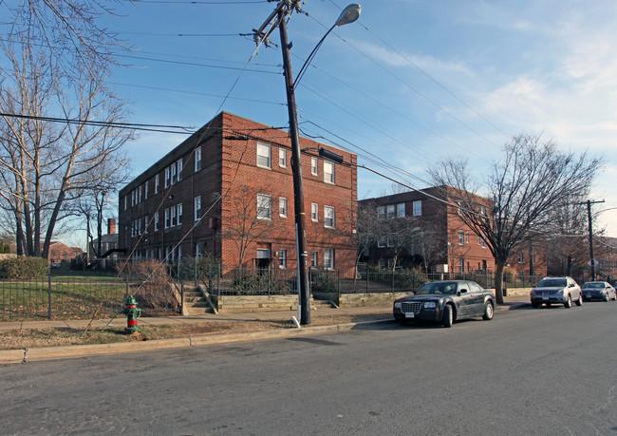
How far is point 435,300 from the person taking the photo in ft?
42.8

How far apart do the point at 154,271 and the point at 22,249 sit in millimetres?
27822

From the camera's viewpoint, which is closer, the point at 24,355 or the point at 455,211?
the point at 24,355

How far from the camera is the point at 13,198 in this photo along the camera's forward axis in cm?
2736

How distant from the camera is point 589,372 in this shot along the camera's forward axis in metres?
6.90

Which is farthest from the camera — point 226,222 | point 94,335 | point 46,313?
point 226,222

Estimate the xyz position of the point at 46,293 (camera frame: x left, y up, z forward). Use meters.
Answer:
(8.24, -2.39, 13.35)

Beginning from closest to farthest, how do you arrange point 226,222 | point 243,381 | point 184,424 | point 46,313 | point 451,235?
point 184,424
point 243,381
point 46,313
point 226,222
point 451,235

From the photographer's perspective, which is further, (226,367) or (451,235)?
(451,235)

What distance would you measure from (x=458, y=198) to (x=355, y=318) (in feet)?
35.9

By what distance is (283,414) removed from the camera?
15.8ft

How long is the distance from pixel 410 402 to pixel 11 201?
27.0 metres

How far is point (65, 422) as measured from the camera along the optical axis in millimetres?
4562

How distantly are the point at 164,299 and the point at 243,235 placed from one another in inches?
316

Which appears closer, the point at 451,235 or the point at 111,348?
the point at 111,348

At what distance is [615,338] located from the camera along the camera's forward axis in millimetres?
10570

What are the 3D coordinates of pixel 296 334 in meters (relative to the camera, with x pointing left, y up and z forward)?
(0.33, -3.23, 11.72)

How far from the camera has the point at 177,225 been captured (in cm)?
2898

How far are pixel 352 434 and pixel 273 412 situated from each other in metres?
1.06

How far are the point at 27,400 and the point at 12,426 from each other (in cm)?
104

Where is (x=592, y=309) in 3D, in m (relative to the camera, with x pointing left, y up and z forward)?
(-13.71, -4.39, 20.44)

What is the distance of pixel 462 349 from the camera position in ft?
29.9

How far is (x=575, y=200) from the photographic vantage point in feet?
83.6
